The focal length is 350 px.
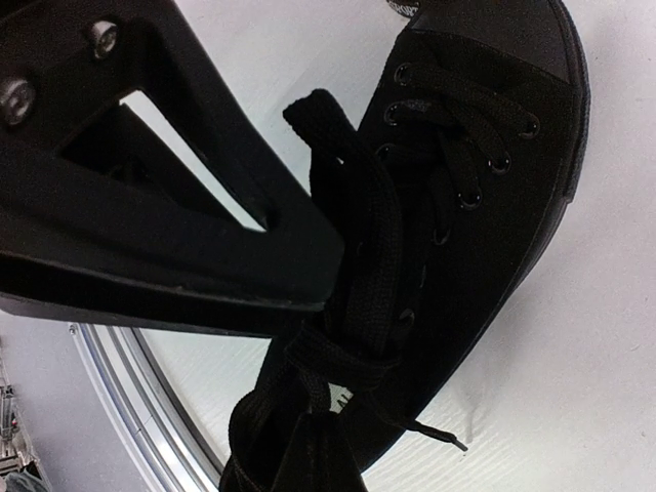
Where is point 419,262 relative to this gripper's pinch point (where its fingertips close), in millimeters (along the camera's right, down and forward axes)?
(28, -46, 10)

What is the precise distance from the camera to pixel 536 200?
0.332ft

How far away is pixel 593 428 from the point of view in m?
0.11

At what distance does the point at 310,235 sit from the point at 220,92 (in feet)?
0.11

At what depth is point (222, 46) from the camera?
0.720ft

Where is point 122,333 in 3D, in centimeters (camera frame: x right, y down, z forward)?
(-15.9, 7.0, 24.8)

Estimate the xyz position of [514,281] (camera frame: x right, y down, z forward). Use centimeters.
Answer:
(6.6, 1.2, 10.9)

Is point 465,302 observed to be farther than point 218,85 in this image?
Yes

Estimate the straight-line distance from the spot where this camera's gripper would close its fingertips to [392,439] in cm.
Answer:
4.6

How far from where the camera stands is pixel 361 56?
170 mm

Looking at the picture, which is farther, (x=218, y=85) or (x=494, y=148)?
(x=494, y=148)

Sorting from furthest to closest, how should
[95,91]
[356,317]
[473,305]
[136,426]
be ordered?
[136,426], [473,305], [356,317], [95,91]

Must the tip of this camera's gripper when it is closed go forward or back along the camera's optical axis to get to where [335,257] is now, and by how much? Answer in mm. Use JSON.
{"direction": "back", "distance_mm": 24}

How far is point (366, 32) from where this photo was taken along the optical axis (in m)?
0.17

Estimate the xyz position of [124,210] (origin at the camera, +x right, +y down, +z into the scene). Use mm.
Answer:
(-27, -5, 44)

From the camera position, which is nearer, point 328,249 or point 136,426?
point 328,249

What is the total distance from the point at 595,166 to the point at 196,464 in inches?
11.57

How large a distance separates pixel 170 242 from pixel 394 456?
0.16 metres

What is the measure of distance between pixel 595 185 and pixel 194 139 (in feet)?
0.50

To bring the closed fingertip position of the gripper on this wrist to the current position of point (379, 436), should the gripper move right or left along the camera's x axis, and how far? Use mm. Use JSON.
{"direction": "right", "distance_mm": 21}

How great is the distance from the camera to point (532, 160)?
0.10 metres

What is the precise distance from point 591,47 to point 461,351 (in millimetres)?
153

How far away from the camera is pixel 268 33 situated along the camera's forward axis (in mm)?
201

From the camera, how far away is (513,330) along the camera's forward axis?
0.440ft

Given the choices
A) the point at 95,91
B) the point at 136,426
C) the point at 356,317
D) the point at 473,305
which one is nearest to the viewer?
the point at 95,91

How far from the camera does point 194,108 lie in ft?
0.20

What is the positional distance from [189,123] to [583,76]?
12.4cm
